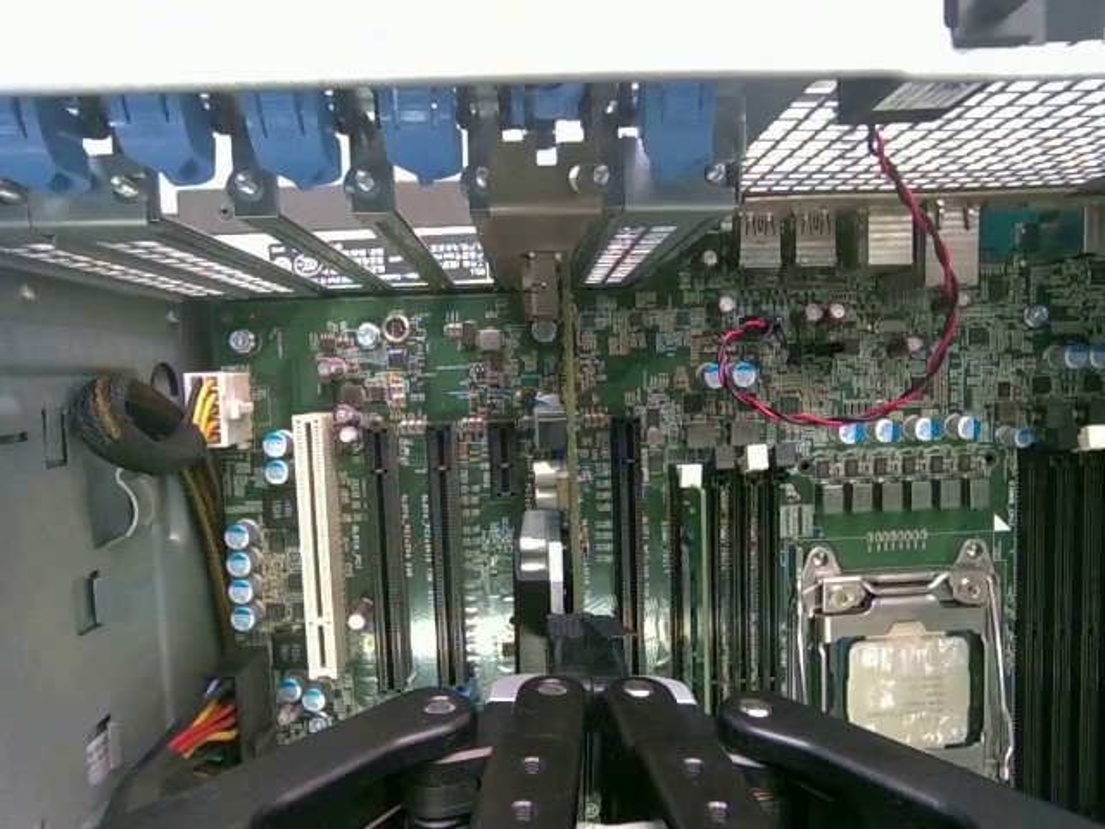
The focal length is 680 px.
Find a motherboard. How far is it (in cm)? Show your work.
Pixel: (822, 565)
Opposite edges: (227, 495), (1021, 495)
Apparent size = 1021 - 227 = 794 px
Real size ≈ 27.5 cm
Distance from the camera = focal length × real size / apparent size = 680 × 27.5 / 794 = 23.6 cm
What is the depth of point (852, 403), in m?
0.233
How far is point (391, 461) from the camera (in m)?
0.228
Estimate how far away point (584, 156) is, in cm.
11.7
